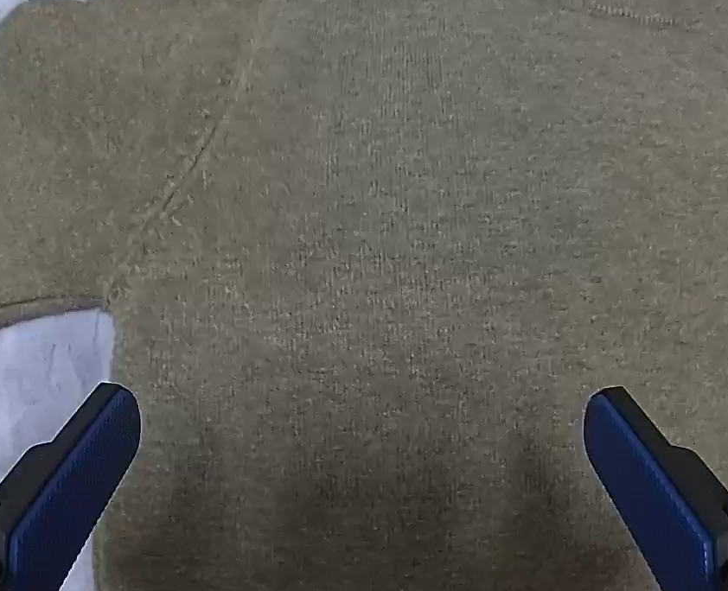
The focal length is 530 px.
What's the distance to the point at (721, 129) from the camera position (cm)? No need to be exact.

16 cm

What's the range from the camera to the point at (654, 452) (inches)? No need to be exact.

3 in

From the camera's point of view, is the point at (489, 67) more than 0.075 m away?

Yep

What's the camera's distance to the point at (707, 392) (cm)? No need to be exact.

14 cm

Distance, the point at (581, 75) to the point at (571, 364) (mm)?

100 mm

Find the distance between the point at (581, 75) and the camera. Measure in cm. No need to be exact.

17 cm

